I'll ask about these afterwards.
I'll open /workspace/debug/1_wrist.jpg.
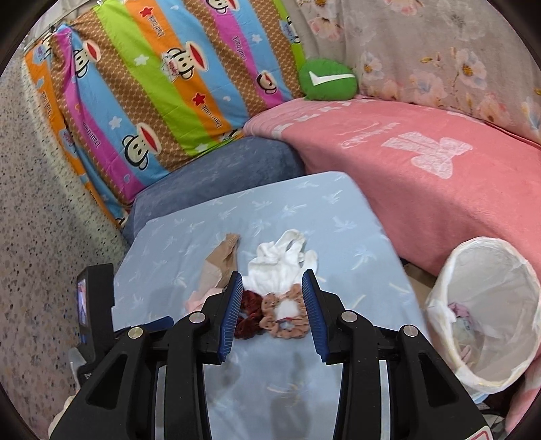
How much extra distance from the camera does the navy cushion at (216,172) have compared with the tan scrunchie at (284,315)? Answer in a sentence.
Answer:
The depth of the navy cushion at (216,172) exceeds that of the tan scrunchie at (284,315) by 525 millimetres.
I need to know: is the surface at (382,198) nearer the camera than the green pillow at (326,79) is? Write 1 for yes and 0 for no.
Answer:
1
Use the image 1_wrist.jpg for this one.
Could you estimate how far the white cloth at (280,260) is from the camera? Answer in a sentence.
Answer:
Relative to the camera, the white cloth at (280,260) sits at a depth of 313 millimetres.
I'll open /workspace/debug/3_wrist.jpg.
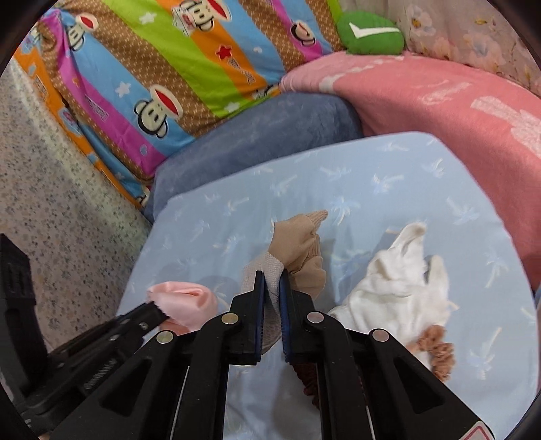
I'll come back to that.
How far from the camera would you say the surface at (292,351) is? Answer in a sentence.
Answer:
The camera sees the surface at (292,351) at a depth of 64 millimetres.
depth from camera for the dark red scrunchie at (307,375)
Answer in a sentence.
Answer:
The distance from the camera to the dark red scrunchie at (307,375) is 142 millimetres.
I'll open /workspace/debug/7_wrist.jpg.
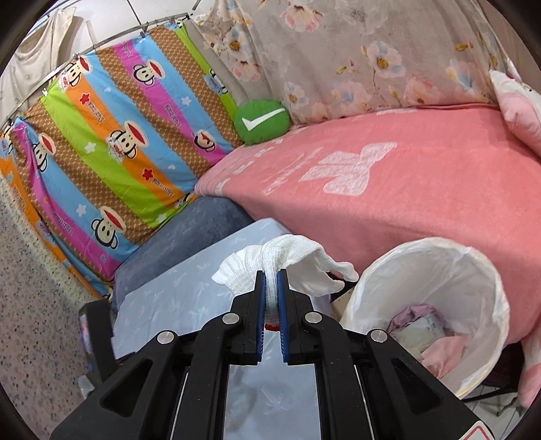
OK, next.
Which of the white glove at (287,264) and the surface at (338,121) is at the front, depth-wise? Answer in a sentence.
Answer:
For the white glove at (287,264) versus the surface at (338,121), closer to the camera is the white glove at (287,264).
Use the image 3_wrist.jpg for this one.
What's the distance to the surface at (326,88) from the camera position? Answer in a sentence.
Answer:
Measured from the camera, the surface at (326,88) is 581 millimetres away.
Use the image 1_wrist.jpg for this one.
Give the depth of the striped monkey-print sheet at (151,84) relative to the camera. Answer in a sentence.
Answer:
Looking through the camera, the striped monkey-print sheet at (151,84) is about 659 millimetres away.
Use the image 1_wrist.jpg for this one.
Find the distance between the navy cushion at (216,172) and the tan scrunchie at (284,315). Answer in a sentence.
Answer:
The segment joining the navy cushion at (216,172) and the tan scrunchie at (284,315) has a length of 661 millimetres.
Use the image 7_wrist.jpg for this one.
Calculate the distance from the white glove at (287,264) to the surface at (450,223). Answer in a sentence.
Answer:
Taking depth into account, the white glove at (287,264) and the surface at (450,223) are 292 millimetres apart.
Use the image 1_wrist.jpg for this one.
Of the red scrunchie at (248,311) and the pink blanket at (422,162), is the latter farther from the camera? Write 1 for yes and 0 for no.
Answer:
1
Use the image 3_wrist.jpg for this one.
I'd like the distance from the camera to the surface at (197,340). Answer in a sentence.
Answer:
The estimated depth of the surface at (197,340) from the camera is 65 millimetres.
